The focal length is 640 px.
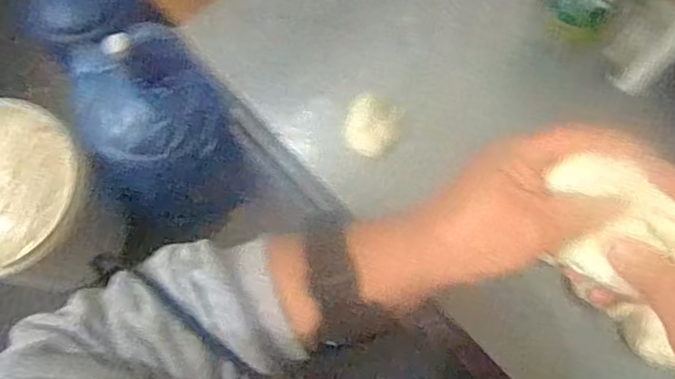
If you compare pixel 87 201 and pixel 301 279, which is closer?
pixel 301 279

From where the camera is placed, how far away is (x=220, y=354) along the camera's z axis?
332 mm

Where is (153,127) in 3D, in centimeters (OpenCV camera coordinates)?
(-30.7, -10.4, 107.0)

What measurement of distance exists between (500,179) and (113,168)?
2.877 ft

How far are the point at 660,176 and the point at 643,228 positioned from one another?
30 millimetres

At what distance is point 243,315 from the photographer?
1.096 ft

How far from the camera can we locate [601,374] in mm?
583

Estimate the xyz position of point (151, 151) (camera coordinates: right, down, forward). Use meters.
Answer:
(-0.314, -0.064, 1.082)

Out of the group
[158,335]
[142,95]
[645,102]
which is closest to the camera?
[158,335]

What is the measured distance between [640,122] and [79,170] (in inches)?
33.94

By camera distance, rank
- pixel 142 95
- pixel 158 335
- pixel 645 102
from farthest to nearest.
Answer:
pixel 142 95 → pixel 645 102 → pixel 158 335

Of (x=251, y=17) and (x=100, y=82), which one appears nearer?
(x=251, y=17)

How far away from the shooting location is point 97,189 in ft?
3.575

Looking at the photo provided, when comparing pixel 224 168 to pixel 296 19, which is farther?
pixel 224 168

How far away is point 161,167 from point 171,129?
0.069 m

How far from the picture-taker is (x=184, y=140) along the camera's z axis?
3.570 ft

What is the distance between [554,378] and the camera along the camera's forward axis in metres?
0.582

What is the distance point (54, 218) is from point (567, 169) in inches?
37.78

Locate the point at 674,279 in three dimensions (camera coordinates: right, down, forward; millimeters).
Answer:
(165, 44, 313)

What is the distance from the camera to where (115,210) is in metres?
1.105

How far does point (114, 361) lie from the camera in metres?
0.320

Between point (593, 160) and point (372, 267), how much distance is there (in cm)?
12.8

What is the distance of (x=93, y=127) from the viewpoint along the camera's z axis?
3.522 ft
